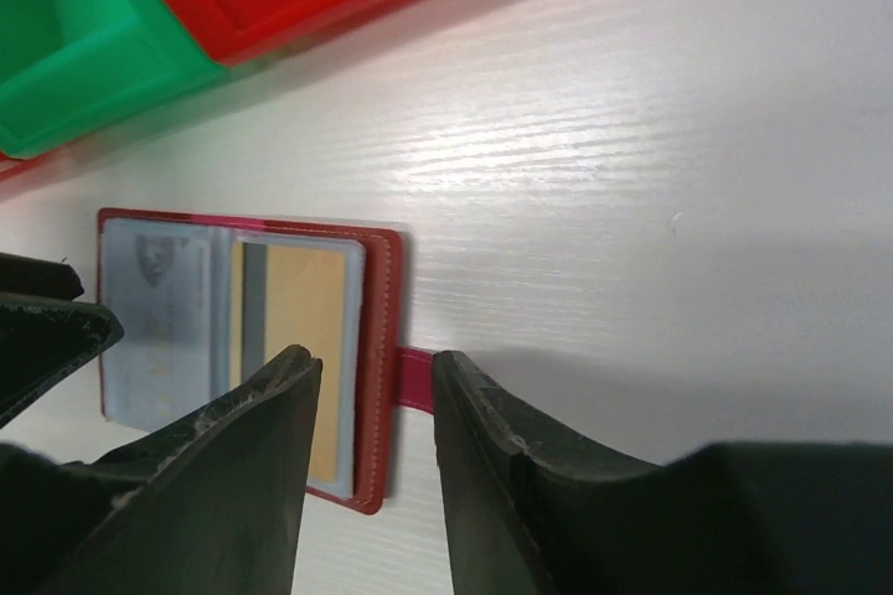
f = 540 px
Could you tell me how far to the left or right the green bin seen at 40,68 is from the fingers?
A: right: 12 cm B: left: 12 cm
B
By how much should the gripper move forward to bring its tips level with the green bin seen at 40,68?
A: 5 cm B: 21 cm C: 11 cm D: 41 cm
C
